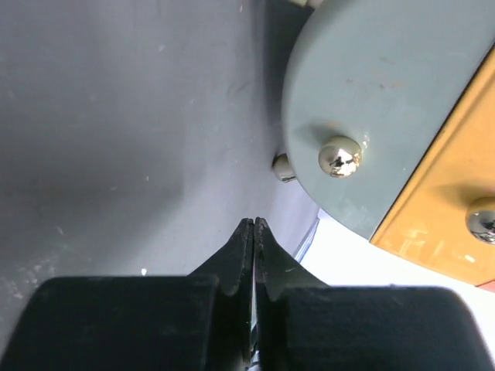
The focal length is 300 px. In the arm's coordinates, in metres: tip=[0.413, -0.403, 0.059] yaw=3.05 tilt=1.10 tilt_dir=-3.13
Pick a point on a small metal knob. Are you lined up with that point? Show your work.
Small metal knob: pixel (339, 158)
Spot straight below the gripper: (194, 201)
Offset right in the picture ≈ 0.049 m
Offset up in the picture ≈ 0.016 m
Picture right, in the arm's axes = (cos(yaw), sin(yaw)) = (cos(3.05), sin(3.05)) = (-0.996, 0.091)
Picture up, in the arm's axes = (-sin(yaw), cos(yaw)) = (-0.091, -0.996)
Move = offset right × picture right + offset up × picture up = 0.049 × (-0.996, 0.091) + 0.016 × (-0.091, -0.996) = (-0.050, -0.011) m
New position = tip + move = (0.413, -0.403) + (-0.050, -0.011) = (0.363, -0.414) m
Length of the move = √((-0.050)² + (-0.011)²) = 0.051 m
Lined up (within 0.02 m)? 0.051 ≥ 0.02, so no
